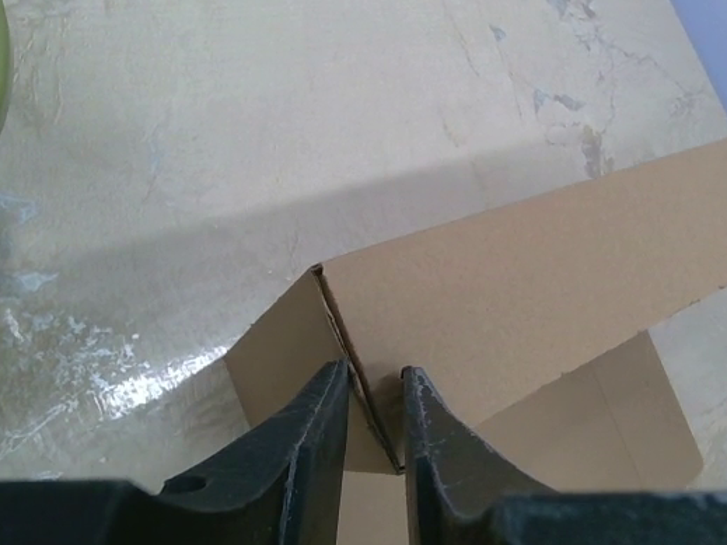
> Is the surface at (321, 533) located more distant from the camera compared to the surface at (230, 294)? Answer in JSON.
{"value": false}
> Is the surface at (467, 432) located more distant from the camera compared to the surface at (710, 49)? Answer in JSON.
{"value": false}
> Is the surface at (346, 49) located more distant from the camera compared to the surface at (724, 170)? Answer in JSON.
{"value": true}
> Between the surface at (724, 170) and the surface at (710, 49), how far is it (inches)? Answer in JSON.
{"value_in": 23.2}
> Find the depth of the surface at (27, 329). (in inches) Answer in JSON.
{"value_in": 10.8}
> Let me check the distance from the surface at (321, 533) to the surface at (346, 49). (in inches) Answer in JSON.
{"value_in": 15.1}
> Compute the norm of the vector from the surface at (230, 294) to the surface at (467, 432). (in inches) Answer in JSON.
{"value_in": 9.7}
